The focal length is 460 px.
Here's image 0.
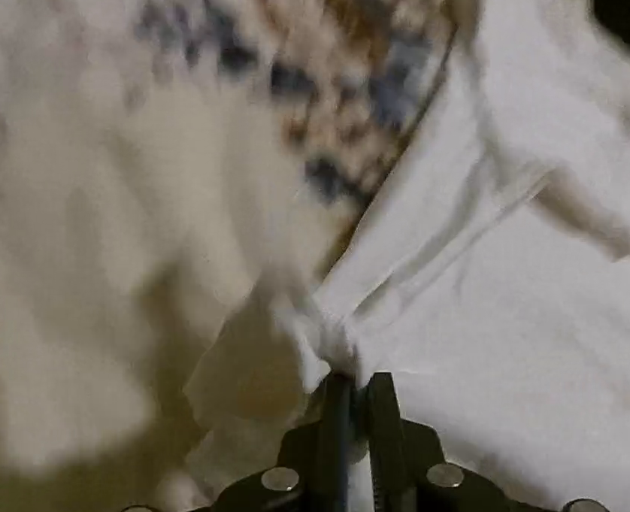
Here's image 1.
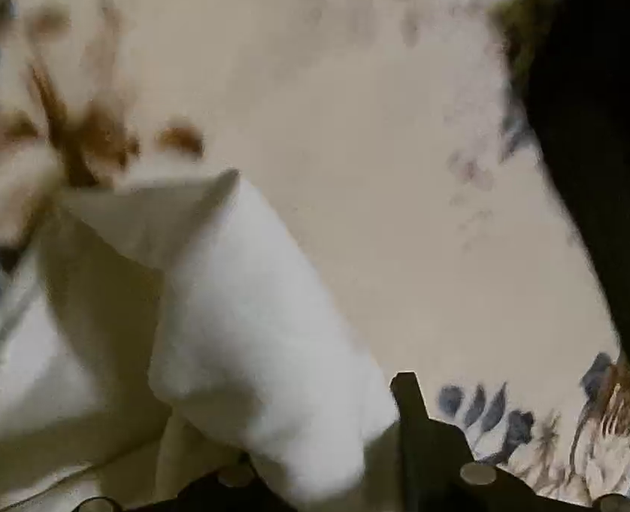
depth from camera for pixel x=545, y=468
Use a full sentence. From where the picture was taken, pixel x=545, y=468 is about 22.6cm away.
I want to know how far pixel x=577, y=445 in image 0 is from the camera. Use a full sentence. The z-distance from the camera to pixel x=577, y=445 in image 0 is 19.1cm.
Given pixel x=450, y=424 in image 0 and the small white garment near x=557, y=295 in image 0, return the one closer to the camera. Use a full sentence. In the depth comparison of pixel x=450, y=424 in image 0 and the small white garment near x=557, y=295 in image 0, the closer one is pixel x=450, y=424 in image 0.
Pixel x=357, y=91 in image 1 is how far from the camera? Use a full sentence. Pixel x=357, y=91 in image 1 has a depth from the camera of 15.5cm.
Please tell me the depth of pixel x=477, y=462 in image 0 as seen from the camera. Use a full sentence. Looking through the camera, pixel x=477, y=462 in image 0 is about 17.4cm away.
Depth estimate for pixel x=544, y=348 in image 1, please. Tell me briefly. Measured from the camera, pixel x=544, y=348 in image 1 is 22.1cm away.
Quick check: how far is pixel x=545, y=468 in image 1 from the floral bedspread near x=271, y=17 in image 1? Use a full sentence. The real-world distance between pixel x=545, y=468 in image 1 and the floral bedspread near x=271, y=17 in image 1 is approximately 26.7cm.
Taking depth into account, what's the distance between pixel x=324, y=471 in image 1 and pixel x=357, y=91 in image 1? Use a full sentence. Between pixel x=324, y=471 in image 1 and pixel x=357, y=91 in image 1, the distance is 12.3cm.
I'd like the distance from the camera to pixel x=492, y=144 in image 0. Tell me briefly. The depth at pixel x=492, y=144 in image 0 is 21.9cm.
